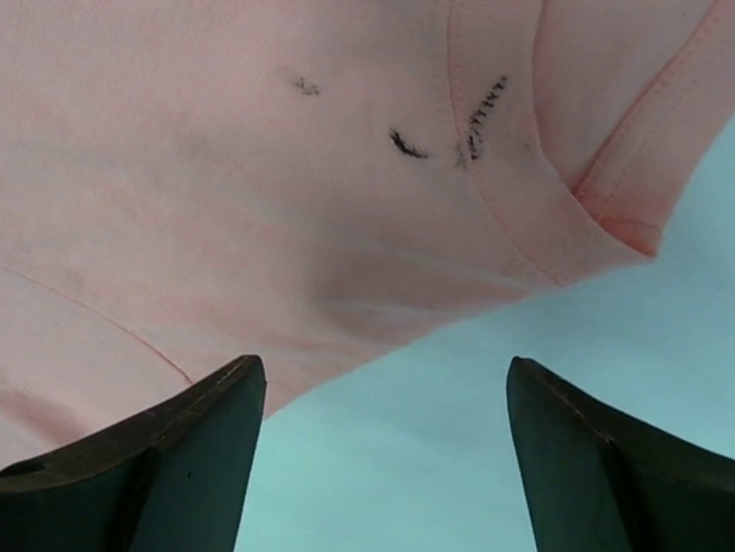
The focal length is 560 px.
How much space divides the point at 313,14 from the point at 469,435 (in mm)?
161

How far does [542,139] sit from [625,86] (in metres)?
0.023

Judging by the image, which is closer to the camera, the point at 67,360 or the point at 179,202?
the point at 179,202

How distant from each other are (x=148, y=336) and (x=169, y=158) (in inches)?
2.69

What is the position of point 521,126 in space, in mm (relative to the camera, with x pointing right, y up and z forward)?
(40, 39, 143)

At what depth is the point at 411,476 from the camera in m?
0.235

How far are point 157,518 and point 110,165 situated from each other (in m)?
0.106

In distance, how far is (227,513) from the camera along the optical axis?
0.117 m

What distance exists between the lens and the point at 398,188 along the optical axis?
15.5cm

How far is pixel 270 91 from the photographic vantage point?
14.2 cm

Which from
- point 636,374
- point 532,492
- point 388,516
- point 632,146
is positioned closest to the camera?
point 532,492

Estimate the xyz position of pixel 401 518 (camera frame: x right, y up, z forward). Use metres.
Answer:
(0.016, -0.112, 0.253)

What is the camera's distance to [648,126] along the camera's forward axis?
0.472 feet

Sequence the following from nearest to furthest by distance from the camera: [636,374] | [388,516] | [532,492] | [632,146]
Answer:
1. [532,492]
2. [632,146]
3. [636,374]
4. [388,516]

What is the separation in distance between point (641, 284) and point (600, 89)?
6.8cm

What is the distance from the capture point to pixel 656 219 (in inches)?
6.19

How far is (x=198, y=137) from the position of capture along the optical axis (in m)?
0.150

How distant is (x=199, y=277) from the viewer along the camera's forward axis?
177 mm

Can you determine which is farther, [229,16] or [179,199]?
[179,199]

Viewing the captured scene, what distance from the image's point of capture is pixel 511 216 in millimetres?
158

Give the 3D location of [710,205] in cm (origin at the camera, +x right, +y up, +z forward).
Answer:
(10.0, 2.1, 15.9)

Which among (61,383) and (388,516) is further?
(388,516)

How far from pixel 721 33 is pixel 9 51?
0.173 m
